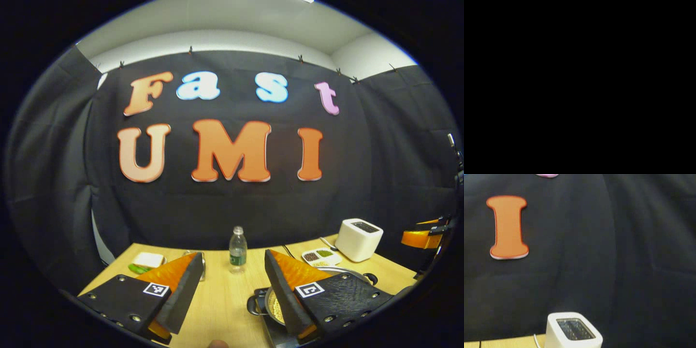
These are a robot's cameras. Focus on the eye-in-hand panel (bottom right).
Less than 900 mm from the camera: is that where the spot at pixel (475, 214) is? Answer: yes
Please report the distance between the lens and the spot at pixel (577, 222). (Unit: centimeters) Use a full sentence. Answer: The spot at pixel (577, 222) has a depth from the camera of 87.8 cm.
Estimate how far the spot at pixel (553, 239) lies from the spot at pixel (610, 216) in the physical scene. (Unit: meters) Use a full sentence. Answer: As the crow flies, the spot at pixel (610, 216) to the spot at pixel (553, 239) is 0.395 m.
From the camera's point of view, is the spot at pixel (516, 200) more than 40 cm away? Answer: yes
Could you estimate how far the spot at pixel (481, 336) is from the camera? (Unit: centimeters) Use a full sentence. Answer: The estimated depth of the spot at pixel (481, 336) from the camera is 64.3 cm.
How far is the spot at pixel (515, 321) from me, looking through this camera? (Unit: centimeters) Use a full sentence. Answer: The estimated depth of the spot at pixel (515, 321) from the camera is 72.8 cm.
